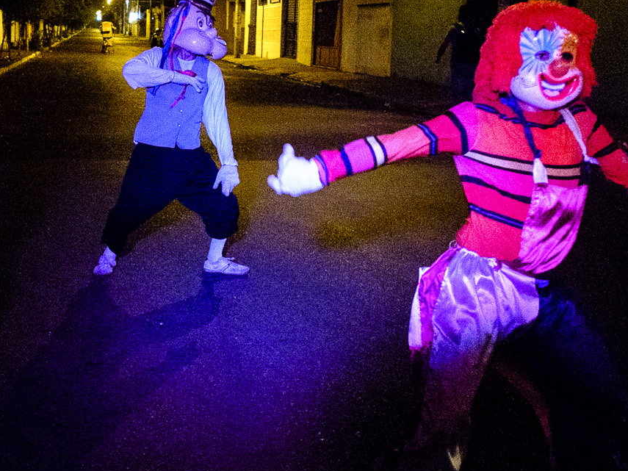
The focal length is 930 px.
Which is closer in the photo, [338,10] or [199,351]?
[199,351]

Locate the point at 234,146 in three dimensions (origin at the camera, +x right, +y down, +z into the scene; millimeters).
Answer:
(-1151, -1288, 13470)

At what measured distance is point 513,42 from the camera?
2970 millimetres

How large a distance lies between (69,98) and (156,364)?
1722cm

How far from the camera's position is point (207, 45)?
527cm

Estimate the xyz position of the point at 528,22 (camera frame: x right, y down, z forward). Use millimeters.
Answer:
(651, -658, 2967)

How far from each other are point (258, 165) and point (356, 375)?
709 cm

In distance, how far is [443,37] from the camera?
89.6ft

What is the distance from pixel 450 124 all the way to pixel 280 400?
1727 millimetres

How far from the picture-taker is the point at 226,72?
3608 centimetres

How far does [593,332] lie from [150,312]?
2943mm

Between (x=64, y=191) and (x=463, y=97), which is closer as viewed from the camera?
(x=64, y=191)

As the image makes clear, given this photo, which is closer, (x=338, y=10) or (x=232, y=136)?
(x=232, y=136)

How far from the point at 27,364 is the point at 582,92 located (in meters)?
2.83

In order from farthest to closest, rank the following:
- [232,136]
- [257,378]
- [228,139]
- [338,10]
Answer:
[338,10] > [232,136] > [228,139] > [257,378]

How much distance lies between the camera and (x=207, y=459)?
3.58 metres

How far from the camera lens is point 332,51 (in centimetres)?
3705

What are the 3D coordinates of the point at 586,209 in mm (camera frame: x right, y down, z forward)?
(2554, -260, 9389)

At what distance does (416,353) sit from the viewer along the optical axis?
304 centimetres

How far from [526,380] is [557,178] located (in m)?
0.66

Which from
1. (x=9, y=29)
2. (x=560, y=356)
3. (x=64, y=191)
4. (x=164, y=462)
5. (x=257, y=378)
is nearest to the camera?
(x=560, y=356)

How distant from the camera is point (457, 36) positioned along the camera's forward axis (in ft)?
49.9

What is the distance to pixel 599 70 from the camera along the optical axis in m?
19.0
